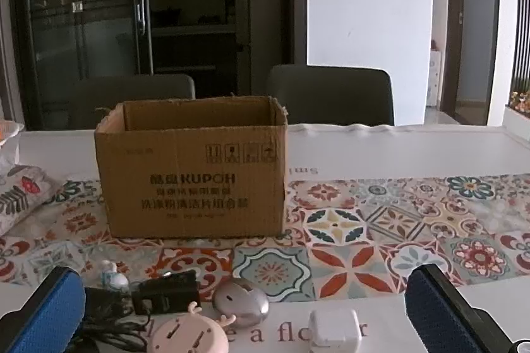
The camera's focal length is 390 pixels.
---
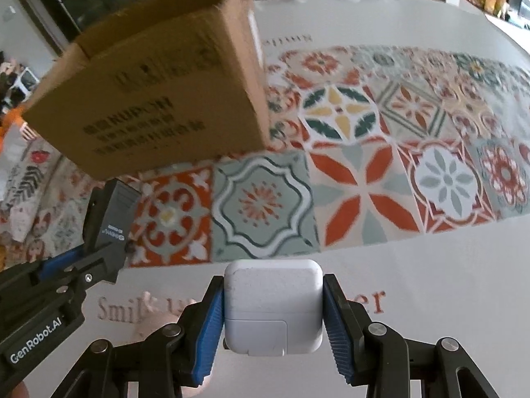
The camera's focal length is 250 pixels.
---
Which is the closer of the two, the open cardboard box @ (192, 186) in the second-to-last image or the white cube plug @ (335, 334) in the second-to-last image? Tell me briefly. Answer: The white cube plug is closer to the camera.
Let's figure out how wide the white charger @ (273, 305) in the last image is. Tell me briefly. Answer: Looks like 4.2 cm.
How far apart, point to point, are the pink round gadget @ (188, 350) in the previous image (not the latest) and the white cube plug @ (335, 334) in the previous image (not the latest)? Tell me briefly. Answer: 12.7 cm or so.
